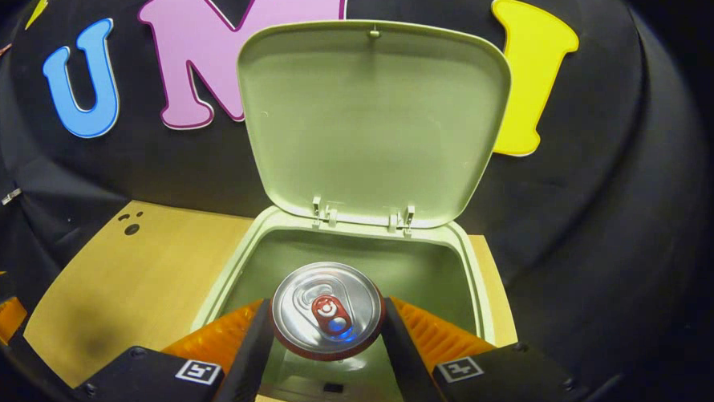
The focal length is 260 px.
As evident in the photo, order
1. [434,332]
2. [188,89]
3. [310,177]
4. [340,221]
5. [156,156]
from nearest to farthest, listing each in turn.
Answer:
[434,332]
[310,177]
[340,221]
[188,89]
[156,156]

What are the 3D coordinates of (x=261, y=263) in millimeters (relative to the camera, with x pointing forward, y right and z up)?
(238, -95, -72)

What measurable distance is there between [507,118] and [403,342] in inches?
15.02

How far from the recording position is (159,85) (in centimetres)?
28.7

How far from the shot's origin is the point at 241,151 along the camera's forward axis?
410 millimetres

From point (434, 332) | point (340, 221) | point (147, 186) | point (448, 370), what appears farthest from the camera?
point (147, 186)

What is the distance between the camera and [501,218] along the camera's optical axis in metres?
0.520

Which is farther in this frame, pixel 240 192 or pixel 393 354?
pixel 240 192

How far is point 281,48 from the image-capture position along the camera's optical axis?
0.451ft

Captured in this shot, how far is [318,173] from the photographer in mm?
219

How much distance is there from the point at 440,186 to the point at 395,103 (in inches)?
3.56

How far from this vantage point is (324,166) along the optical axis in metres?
0.213

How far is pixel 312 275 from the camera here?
0.137 meters

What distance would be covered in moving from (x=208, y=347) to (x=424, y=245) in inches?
8.53

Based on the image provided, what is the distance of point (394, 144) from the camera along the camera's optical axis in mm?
190

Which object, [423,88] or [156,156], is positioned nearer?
[423,88]

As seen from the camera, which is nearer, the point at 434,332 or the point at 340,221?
the point at 434,332

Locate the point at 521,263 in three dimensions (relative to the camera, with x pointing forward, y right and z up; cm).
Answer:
(63.6, 50.5, -21.1)

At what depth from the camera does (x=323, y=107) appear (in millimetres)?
173

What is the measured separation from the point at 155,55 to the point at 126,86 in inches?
4.24

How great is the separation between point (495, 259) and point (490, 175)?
35.7 centimetres

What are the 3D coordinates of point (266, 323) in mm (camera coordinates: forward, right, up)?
(117, -46, -75)

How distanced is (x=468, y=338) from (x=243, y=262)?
179 mm
